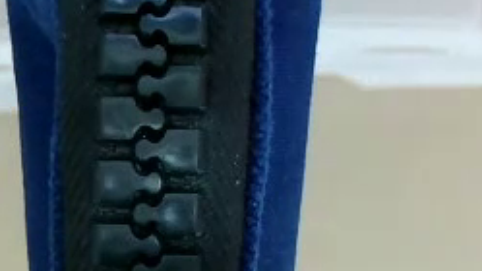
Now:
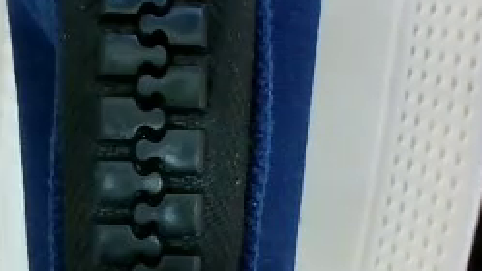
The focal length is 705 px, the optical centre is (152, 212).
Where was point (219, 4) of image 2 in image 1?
on the gripper
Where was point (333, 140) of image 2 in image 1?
out of view
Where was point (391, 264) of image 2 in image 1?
out of view
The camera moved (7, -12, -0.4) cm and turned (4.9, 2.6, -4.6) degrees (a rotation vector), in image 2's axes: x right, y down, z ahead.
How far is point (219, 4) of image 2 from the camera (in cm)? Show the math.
Same point in image 1: it moves with the camera, so can't triangulate
Depth ≈ 7.9 cm
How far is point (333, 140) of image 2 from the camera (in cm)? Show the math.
Same point in image 1: out of view, so can't triangulate
Depth ≈ 37.3 cm
